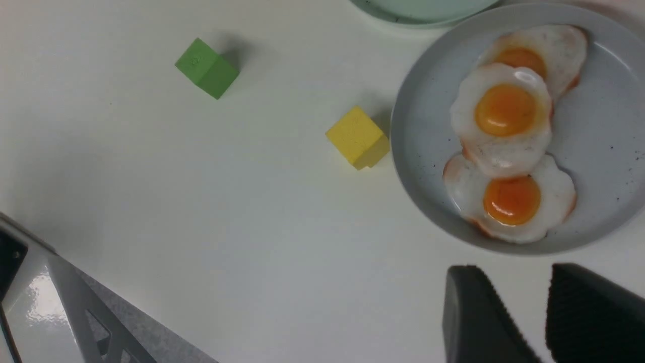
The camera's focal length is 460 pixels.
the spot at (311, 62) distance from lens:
16.4 inches.
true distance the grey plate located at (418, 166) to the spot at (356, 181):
2.1 inches.
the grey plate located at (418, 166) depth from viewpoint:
14.0 inches.
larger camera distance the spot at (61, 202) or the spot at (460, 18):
The spot at (61, 202).
